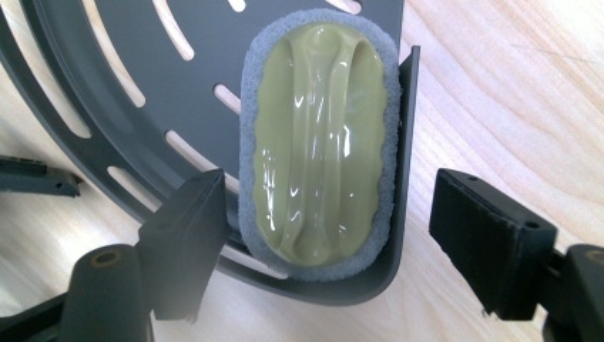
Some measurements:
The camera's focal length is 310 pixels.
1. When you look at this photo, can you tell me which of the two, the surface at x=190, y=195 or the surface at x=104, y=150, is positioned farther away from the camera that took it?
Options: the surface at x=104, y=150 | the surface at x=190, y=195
the surface at x=104, y=150
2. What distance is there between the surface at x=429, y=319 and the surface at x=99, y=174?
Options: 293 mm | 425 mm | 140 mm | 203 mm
203 mm
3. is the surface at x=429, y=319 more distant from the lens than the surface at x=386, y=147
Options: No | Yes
Yes
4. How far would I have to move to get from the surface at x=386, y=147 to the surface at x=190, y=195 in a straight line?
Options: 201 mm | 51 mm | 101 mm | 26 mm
101 mm
